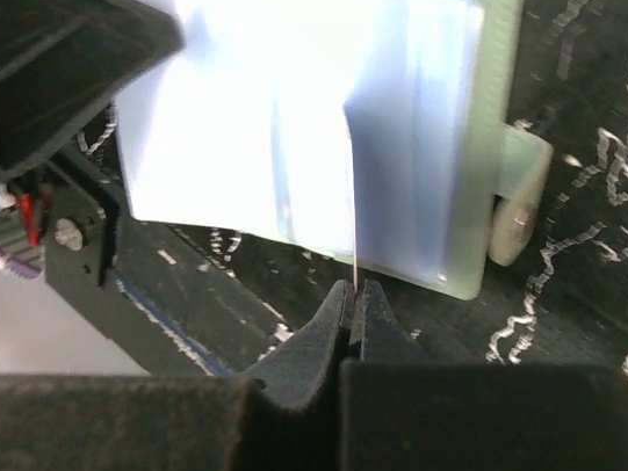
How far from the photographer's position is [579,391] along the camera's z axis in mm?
30

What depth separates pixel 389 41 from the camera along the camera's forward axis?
0.154m

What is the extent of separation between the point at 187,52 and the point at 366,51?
76 millimetres

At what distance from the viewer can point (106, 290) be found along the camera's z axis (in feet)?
1.067

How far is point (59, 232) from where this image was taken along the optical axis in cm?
31.5

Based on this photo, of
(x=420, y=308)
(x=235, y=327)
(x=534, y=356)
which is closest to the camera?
(x=534, y=356)

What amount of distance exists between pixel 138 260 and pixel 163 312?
0.033 m

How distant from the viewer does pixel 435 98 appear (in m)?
0.151

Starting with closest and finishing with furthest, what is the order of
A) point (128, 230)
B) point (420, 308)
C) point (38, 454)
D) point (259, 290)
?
1. point (38, 454)
2. point (420, 308)
3. point (259, 290)
4. point (128, 230)

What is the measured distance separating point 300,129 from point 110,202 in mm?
147

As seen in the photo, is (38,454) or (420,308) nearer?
(38,454)

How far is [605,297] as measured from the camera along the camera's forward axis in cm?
14.6

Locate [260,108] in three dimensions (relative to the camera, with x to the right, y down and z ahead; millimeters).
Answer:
(-19, -47, 191)

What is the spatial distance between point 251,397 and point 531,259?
0.138 meters

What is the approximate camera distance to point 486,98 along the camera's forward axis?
0.469 feet

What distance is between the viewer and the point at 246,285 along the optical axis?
0.246 metres

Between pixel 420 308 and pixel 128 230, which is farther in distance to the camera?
pixel 128 230

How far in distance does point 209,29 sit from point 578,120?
0.134 meters

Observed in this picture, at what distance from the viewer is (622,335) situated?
148mm

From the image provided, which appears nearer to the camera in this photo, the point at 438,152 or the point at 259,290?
the point at 438,152

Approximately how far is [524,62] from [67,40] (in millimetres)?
132

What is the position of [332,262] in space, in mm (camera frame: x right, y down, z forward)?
(8, 11, 206)

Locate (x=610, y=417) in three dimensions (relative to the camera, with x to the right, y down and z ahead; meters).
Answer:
(0.018, 0.011, 0.029)
